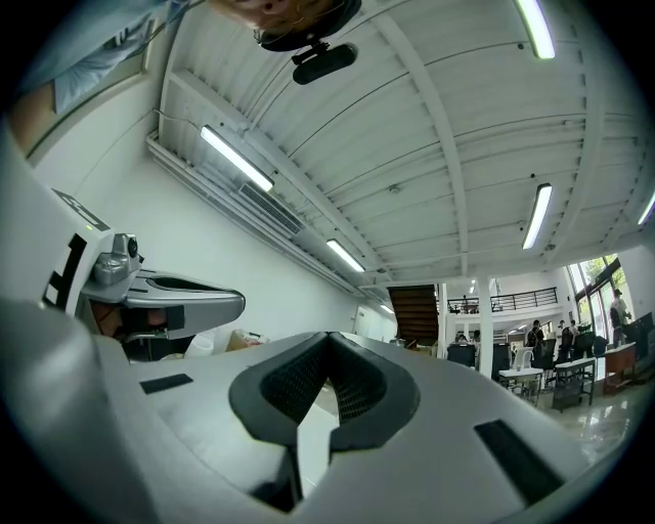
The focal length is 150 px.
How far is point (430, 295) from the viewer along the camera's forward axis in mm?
3610

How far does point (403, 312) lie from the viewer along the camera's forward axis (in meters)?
4.223

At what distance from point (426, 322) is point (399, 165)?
4.249 metres

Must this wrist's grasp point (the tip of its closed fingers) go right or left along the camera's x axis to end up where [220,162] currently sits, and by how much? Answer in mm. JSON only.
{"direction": "left", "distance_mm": 1731}

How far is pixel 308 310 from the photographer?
3680mm

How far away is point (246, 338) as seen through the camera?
217.2cm

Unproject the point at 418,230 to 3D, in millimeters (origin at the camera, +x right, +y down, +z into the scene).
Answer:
(1453, -430, 2314)

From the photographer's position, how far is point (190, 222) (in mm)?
2148

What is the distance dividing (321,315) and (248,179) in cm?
350.1

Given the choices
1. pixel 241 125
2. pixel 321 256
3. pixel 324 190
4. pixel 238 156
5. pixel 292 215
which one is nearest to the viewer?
pixel 241 125

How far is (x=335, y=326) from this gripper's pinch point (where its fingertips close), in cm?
457.2

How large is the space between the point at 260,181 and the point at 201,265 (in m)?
1.760

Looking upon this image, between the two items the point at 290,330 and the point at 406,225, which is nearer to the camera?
the point at 406,225

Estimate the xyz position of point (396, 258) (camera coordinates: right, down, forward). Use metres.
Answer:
(1.452, 0.028, 3.178)

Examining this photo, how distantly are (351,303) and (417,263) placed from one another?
2.595 metres

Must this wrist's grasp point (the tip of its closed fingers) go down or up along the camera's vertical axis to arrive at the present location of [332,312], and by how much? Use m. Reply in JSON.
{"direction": "down", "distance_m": 1.522}

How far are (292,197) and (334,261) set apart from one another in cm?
203.9

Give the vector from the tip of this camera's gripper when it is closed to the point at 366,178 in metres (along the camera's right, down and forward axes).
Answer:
(0.480, -1.033, 1.682)

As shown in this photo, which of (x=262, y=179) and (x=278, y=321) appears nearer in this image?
(x=262, y=179)

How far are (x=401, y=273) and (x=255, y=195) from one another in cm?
356.9

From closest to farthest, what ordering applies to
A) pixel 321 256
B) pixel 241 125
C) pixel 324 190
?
pixel 241 125, pixel 324 190, pixel 321 256

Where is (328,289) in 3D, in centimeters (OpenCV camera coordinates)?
(-2.7, 90.0, 429.7)

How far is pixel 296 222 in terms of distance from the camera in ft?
9.003

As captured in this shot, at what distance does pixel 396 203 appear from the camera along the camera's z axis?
1982mm

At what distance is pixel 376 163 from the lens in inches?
62.11

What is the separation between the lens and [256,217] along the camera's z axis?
2.601m

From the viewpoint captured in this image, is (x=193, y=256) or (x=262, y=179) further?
(x=193, y=256)
